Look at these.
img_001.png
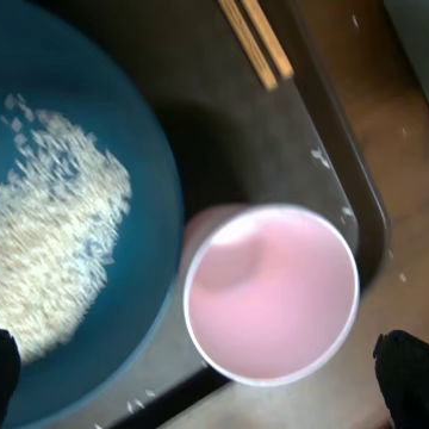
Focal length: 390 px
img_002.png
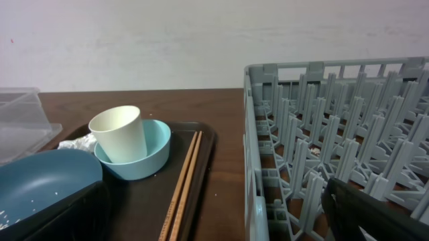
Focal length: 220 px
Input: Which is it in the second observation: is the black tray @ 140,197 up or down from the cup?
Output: down
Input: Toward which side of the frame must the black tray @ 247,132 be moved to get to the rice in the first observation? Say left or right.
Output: left
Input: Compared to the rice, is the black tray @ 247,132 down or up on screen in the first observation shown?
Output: up
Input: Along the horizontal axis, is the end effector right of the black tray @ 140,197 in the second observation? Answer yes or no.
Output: yes
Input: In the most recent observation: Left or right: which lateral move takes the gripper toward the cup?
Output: left
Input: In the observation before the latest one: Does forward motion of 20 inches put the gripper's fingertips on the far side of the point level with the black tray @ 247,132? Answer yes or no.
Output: yes
